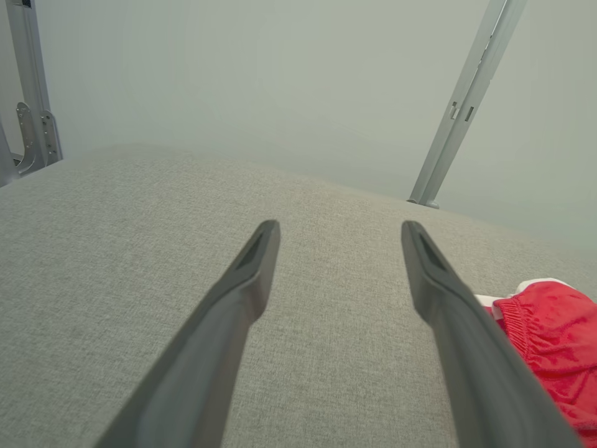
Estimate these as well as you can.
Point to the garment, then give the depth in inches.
(561, 348), 7.4 in
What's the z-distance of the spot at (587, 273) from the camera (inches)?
14.2 in
